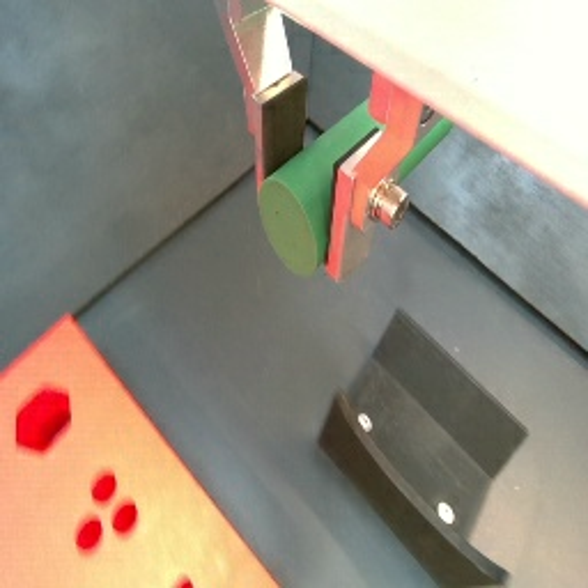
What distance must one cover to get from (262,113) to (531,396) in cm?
32.3

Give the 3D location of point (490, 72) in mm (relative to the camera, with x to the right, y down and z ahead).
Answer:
(35, -29, 61)

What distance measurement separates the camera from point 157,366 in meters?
0.308

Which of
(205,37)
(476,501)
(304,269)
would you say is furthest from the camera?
(205,37)

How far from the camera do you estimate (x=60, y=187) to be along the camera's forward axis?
300mm

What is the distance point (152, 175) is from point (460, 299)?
31.9 cm

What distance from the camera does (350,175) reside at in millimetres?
113

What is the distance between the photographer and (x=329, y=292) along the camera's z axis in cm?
35.4

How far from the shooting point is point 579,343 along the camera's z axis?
1.117 ft

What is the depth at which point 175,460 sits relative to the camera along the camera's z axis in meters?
0.229

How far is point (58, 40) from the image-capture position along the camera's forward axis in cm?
29.1

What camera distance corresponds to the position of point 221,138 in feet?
1.258

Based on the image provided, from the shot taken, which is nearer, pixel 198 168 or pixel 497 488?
pixel 497 488

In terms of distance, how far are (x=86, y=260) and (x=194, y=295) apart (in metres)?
0.096

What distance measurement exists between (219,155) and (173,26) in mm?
99

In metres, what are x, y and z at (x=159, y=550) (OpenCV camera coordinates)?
(-0.074, 0.111, 0.208)

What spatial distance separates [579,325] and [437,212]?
6.08 inches

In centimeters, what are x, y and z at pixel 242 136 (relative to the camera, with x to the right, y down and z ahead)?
(-5.0, -13.3, 39.8)

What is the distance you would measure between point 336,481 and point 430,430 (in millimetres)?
85

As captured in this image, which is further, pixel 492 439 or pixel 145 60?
pixel 145 60

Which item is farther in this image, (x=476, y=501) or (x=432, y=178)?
(x=432, y=178)

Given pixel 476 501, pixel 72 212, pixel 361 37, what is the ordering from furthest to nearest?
pixel 72 212 > pixel 476 501 > pixel 361 37

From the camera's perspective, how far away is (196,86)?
36.2 centimetres
